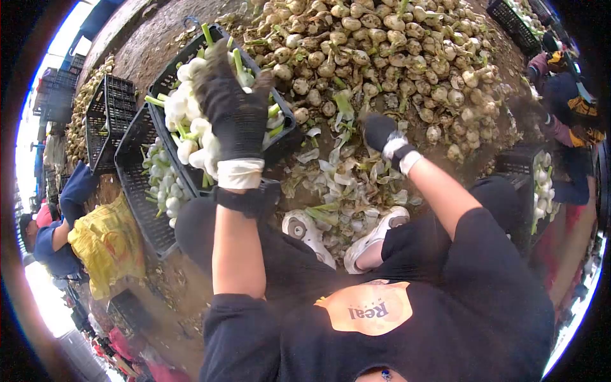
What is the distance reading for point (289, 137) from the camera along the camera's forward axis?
60.8 cm

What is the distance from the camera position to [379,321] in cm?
19.8

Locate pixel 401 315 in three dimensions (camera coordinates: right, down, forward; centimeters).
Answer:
(11.5, 15.8, 18.2)

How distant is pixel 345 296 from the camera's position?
0.811 ft

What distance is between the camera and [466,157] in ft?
1.776

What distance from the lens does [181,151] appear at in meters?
0.392

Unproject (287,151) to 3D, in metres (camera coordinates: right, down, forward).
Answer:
(-0.067, -0.114, 0.617)

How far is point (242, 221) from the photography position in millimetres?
228

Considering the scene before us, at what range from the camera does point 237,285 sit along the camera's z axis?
231 mm

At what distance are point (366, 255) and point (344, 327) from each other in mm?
390

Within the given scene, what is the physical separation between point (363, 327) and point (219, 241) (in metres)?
0.215

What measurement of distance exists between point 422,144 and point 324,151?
1.150 ft

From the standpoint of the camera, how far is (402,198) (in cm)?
60.1

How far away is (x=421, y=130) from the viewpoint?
0.574 m

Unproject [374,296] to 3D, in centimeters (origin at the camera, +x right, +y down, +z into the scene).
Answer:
(9.4, 15.6, 23.7)
